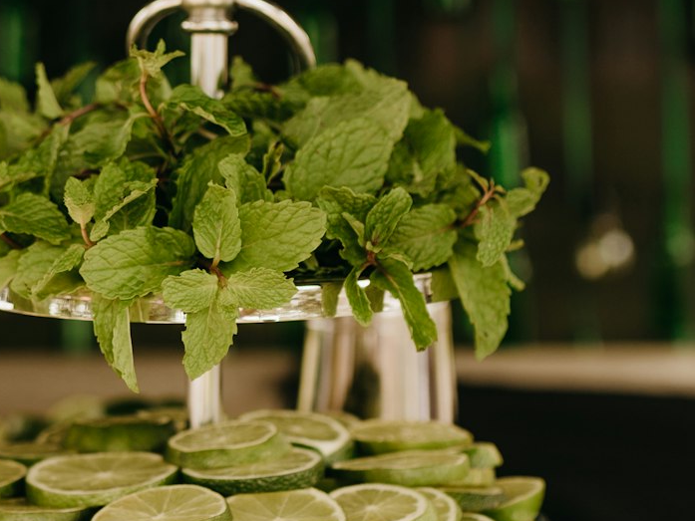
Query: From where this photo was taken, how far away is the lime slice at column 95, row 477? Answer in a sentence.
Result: I'd estimate 83.0 cm.
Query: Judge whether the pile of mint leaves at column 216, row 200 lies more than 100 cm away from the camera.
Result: Nope
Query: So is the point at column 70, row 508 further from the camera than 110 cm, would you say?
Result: Nope
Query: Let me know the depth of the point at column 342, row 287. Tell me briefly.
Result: 79.0 cm from the camera.
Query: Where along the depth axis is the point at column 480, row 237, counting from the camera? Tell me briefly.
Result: 80.1 cm or so.
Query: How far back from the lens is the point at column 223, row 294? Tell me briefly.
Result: Somewhere near 76.1 cm.
